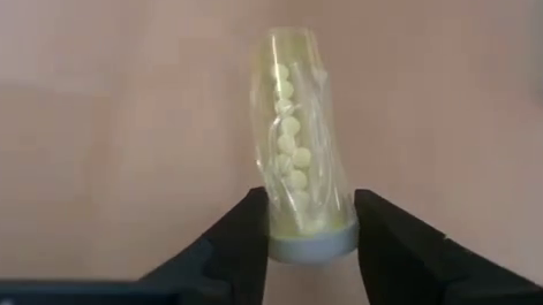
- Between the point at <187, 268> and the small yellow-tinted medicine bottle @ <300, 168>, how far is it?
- 4.8 cm.
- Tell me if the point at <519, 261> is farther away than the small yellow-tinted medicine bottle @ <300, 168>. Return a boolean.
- True
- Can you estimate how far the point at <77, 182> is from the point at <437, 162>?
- 12.8 cm.
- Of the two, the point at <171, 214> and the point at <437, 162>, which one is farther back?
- The point at <437, 162>.
